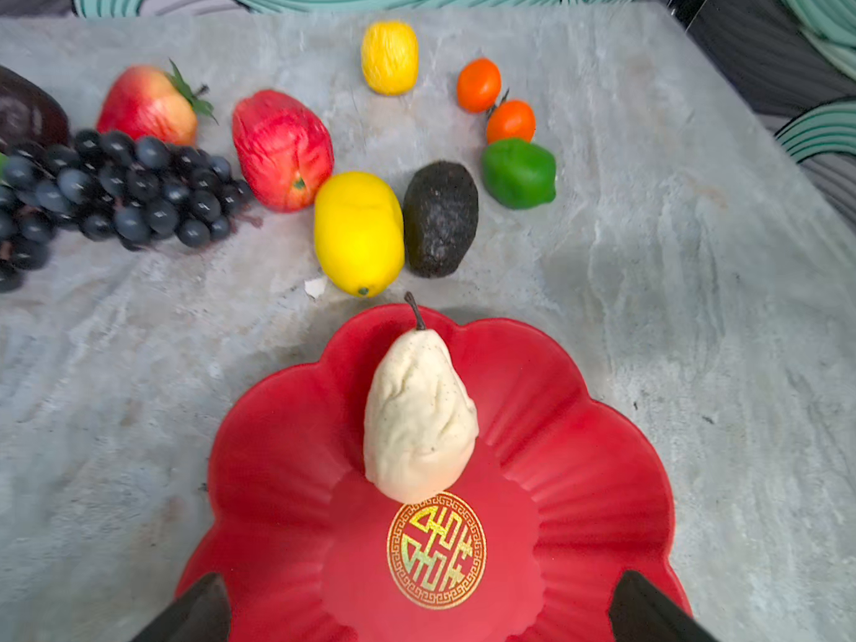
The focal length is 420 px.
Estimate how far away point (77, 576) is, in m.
0.215
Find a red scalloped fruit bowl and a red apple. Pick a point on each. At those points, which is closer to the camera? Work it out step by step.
Red scalloped fruit bowl: at (438, 603), depth ≈ 23.6 cm
Red apple: at (281, 136), depth ≈ 27.6 cm
Compare the depths: 23.6 < 27.6
Answer: red scalloped fruit bowl
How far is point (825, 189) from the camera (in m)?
0.510
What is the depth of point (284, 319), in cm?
29.1
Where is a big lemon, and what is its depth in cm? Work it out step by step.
Location: (356, 211)
Edge pixels: (359, 172), (359, 295)
Apparent span = 295 − 172 = 123 px
Actual span ≈ 7.8 cm
Depth = focal length × actual span ÷ apparent span = 420 × 7.8 ÷ 123 = 26.6 cm
